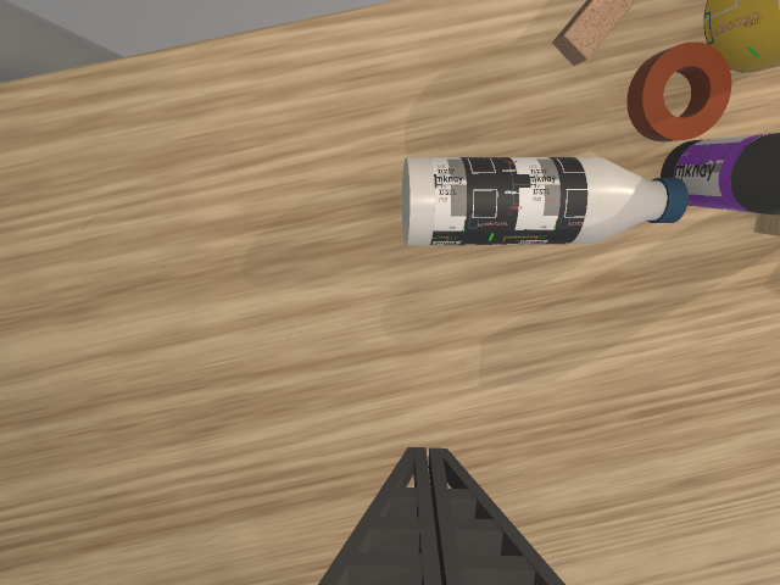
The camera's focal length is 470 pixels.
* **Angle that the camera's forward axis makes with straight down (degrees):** 15°
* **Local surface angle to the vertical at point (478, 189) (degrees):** 71°
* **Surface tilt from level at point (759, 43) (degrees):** 90°
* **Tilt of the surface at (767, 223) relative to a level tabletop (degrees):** 90°
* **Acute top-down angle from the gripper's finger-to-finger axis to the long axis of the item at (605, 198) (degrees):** 2°
